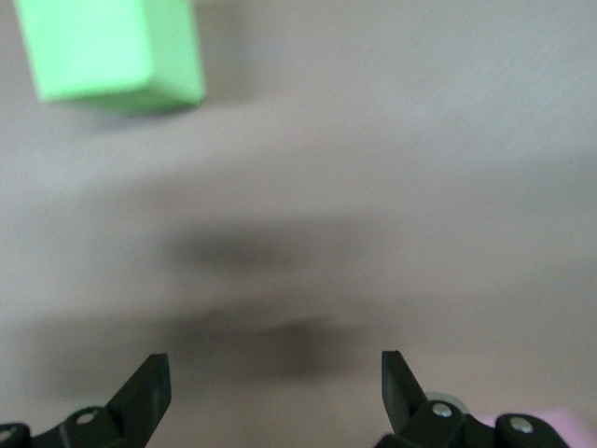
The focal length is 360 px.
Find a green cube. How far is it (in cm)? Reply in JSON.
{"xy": [111, 52], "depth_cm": 15.5}
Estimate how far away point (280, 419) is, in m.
0.25
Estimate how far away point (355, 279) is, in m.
0.22
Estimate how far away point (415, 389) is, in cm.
11.8
